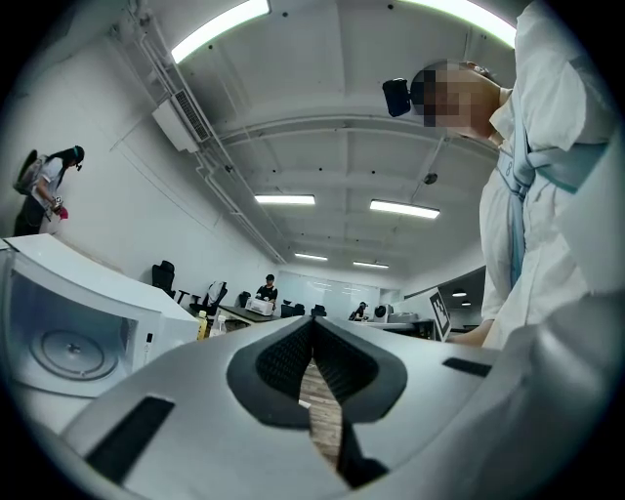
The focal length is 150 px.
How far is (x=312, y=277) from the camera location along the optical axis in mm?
5693

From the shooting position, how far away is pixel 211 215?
9.632 feet

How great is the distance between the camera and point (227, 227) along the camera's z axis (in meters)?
3.457

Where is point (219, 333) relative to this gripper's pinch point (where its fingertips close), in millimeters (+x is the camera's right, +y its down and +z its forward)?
(-384, 297, 379)

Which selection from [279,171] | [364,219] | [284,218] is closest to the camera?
[279,171]

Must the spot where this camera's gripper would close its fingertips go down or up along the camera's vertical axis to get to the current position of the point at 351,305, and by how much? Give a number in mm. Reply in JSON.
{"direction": "down", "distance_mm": 2099}

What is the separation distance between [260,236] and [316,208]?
180.5 centimetres

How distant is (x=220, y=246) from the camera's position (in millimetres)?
3331

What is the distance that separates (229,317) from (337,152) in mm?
4817

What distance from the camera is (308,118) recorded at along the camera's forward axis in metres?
1.593

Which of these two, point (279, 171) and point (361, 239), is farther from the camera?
point (361, 239)

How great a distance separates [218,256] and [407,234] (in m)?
5.311

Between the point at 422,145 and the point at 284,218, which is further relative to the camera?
the point at 284,218

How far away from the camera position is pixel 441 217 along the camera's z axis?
2.926m

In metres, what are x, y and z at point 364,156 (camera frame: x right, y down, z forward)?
(0.913, -1.574, 2.248)

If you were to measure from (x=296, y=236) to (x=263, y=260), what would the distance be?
156.0 cm

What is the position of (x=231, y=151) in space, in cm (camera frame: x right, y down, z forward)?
(-165.3, -196.9, 251.0)

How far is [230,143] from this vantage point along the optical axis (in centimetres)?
216.3

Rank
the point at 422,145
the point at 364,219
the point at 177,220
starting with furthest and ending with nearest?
1. the point at 364,219
2. the point at 177,220
3. the point at 422,145

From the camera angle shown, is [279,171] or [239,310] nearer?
[239,310]

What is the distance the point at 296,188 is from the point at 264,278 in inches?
148.80

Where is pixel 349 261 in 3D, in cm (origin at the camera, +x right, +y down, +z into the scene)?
(147.3, 56.4, 575.3)

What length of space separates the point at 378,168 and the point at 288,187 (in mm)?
2018

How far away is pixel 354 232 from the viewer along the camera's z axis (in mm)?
4629

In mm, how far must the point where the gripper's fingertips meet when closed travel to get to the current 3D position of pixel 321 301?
5590

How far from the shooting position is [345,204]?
3.485 meters

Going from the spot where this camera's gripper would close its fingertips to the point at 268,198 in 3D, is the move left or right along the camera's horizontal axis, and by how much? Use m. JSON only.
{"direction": "left", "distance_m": 0.827}
